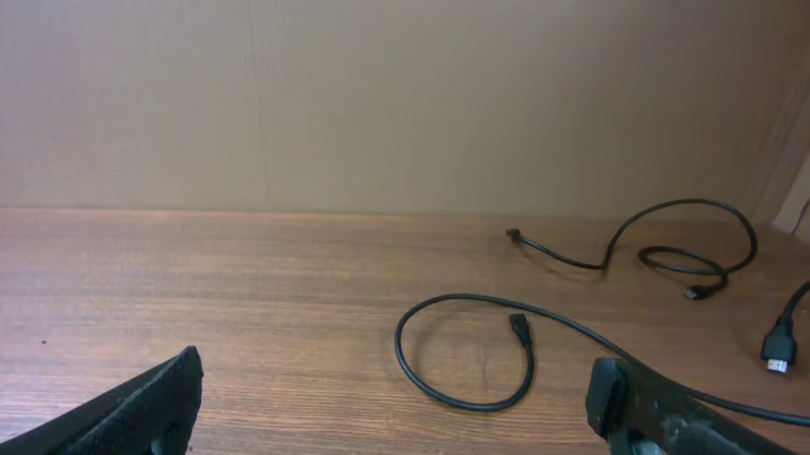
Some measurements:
distance camera the plug at x=777, y=353
A: 35.4 centimeters
B: 20.0 centimeters
C: 62.6 centimeters
A
Do you need to move left to be aligned with the plug at x=777, y=353?
A: No
B: Yes
A
